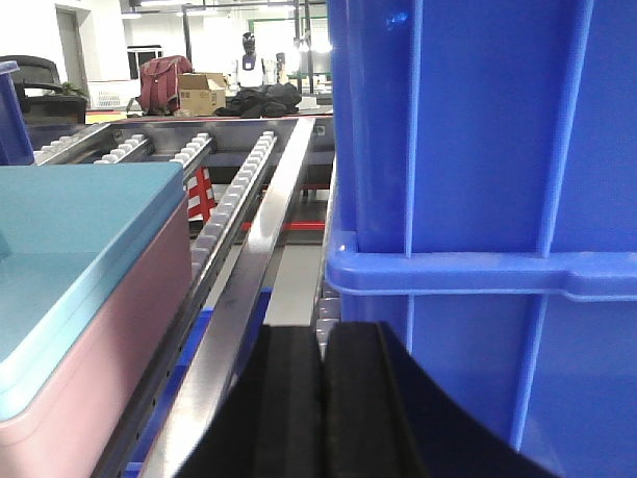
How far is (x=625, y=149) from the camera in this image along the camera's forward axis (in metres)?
0.230

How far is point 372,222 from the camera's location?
260mm

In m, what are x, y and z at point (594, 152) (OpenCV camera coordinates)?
(0.123, -0.039, 0.232)

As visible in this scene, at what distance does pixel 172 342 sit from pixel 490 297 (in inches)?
12.24

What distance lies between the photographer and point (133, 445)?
1.281 feet

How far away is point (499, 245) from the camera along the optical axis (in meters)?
0.258

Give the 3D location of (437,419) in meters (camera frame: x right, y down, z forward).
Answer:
(0.019, 0.028, 0.083)

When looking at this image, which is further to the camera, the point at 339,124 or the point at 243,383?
the point at 339,124

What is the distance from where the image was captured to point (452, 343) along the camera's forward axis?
0.283 m

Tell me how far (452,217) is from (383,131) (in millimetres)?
55

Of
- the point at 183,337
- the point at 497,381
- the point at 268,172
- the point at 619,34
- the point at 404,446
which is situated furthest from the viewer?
the point at 268,172

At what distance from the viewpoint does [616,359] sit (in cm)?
28.0

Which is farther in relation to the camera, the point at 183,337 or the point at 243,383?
the point at 183,337

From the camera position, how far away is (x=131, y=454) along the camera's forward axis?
1.269ft

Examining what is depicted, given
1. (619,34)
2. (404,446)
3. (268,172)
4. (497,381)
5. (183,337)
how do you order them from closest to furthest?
(404,446) → (619,34) → (497,381) → (183,337) → (268,172)

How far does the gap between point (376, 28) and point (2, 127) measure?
30.93 inches

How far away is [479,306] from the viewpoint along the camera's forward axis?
0.884ft

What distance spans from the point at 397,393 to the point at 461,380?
0.226m

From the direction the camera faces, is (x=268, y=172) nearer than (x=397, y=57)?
No

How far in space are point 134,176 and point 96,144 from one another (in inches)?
24.19

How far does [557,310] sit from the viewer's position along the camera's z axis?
10.51 inches

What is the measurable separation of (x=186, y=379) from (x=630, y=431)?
29.0 cm

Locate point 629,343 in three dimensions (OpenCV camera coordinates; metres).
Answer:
(0.162, 0.054, 0.274)
